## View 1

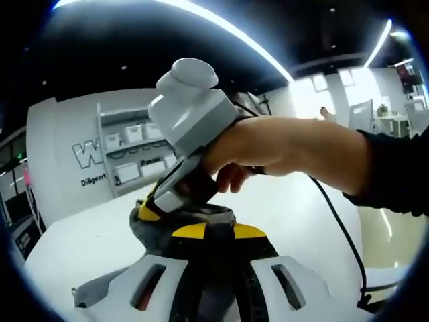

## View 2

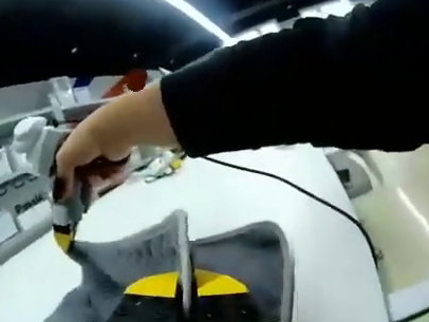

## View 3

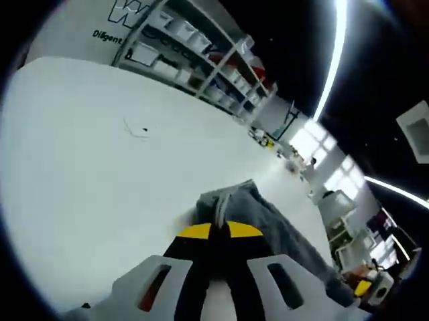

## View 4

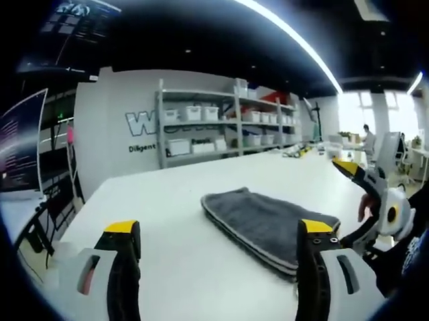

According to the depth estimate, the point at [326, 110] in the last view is 4.10m from the camera.
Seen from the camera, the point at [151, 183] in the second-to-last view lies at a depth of 0.15m.
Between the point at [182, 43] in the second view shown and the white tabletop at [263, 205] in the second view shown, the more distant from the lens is the point at [182, 43] in the second view shown.
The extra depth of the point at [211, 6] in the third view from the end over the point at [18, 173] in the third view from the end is 2.15m.
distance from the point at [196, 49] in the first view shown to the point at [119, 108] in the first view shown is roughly 2.20m
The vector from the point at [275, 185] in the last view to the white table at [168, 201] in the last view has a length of 0.41m.
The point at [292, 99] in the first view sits 4.69m from the camera.
